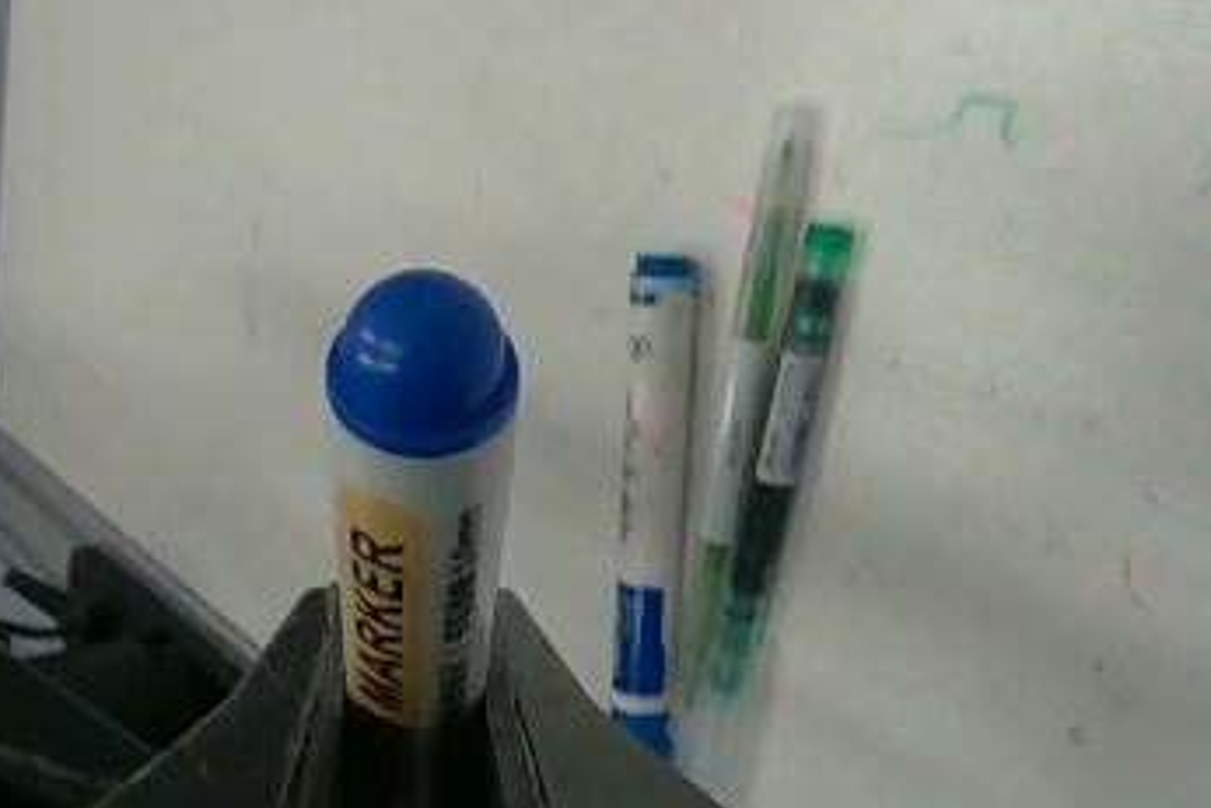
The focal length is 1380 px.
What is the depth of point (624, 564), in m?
0.34
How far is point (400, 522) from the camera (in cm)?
9.1
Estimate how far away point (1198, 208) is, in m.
0.24
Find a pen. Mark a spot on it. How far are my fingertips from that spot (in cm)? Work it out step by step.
Where the fingertips would meet: at (417, 551), depth: about 14.9 cm
Pen: at (789, 169), depth: about 30.5 cm
Ahead = object depth - fingertip depth = 30.5 - 14.9 = 15.6 cm
Right of the fingertips: about 8.1 cm
Down from the fingertips: about -6.6 cm
Distance = sqrt(ahead^2 + right^2 + down^2) = sqrt(15.6^2 + 8.1^2 + (-6.6)^2) = 18.8 cm
